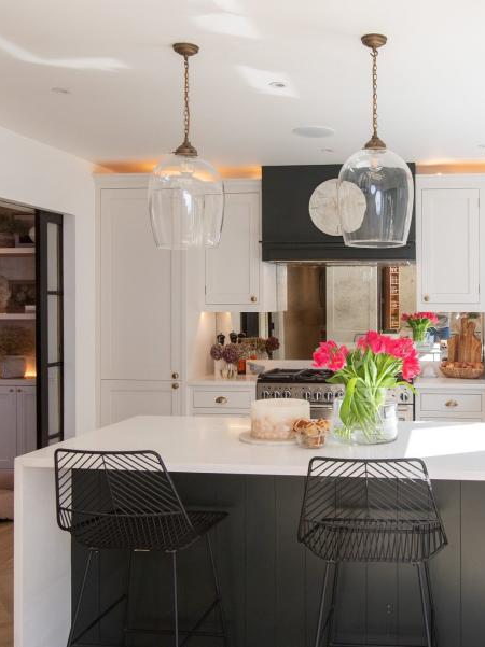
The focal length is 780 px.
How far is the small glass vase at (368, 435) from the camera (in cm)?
298.4
